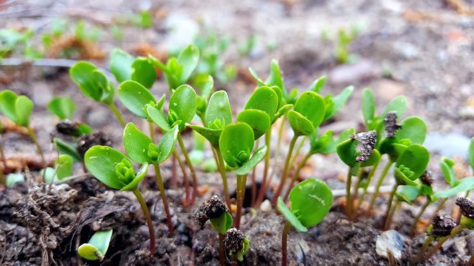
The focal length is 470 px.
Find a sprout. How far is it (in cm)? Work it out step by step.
Location: (96, 246)
Opposite edges: (82, 257), (111, 231)
Apparent size = √((111 − 82)² + (257 − 231)²) = 39 px
Physical size ≈ 1.0 cm
Depth = focal length × physical size / apparent size = 470 × 1.0 / 39 = 12.1 cm
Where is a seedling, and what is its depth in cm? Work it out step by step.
Location: (179, 119)
Opposite edges: (174, 90), (191, 204)
Apparent size = √((191 − 174)² + (204 − 90)²) = 115 px
Physical size ≈ 3.0 cm
Depth = focal length × physical size / apparent size = 470 × 3.0 / 115 = 12.3 cm
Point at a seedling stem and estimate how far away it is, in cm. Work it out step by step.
Location: (190, 168)
Opposite edges: (179, 133), (193, 203)
Apparent size = √((193 − 179)² + (203 − 133)²) = 71 px
Physical size ≈ 2.0 cm
Depth = focal length × physical size / apparent size = 470 × 2.0 / 71 = 13.2 cm
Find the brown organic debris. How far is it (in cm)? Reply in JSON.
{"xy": [210, 210], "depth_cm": 11.4}
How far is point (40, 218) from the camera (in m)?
0.125
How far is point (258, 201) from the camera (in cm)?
15.6
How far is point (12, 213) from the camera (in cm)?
13.7
